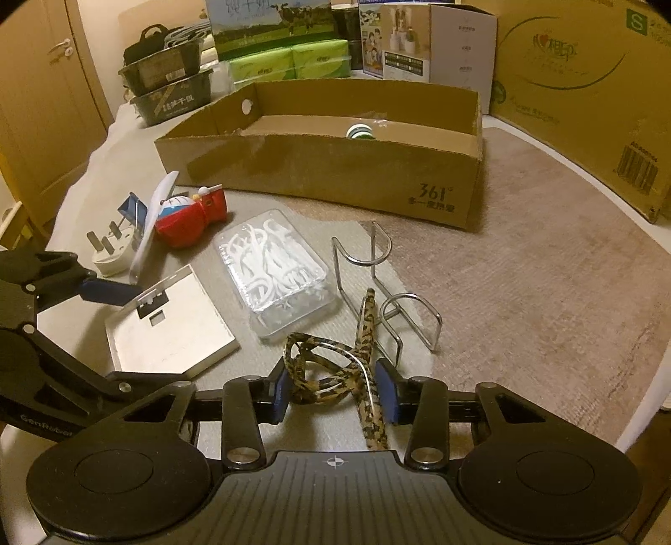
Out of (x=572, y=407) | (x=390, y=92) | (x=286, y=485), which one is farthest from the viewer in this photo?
(x=390, y=92)

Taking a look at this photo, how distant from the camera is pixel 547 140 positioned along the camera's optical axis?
34.1 cm

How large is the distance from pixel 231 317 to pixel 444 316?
0.140 meters

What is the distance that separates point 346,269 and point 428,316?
2.63 inches

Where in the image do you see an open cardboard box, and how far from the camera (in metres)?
(336, 176), 0.244 metres

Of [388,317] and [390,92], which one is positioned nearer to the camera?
[388,317]

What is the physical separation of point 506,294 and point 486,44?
1.329 feet

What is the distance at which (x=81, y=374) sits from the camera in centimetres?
10.4

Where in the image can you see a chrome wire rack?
(395, 303)

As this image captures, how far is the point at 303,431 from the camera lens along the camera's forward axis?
152mm

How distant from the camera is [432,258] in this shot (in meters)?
0.223

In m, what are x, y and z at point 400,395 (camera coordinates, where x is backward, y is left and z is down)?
(-0.094, -0.021, 0.033)

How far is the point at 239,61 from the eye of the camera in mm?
481

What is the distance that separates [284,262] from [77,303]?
221 mm

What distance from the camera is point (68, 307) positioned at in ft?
0.736

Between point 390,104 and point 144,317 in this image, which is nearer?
point 144,317

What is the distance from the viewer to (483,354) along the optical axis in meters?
0.169

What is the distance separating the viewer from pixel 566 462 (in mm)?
45

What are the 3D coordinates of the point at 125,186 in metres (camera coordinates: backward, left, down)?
(-0.364, 0.305, -0.151)
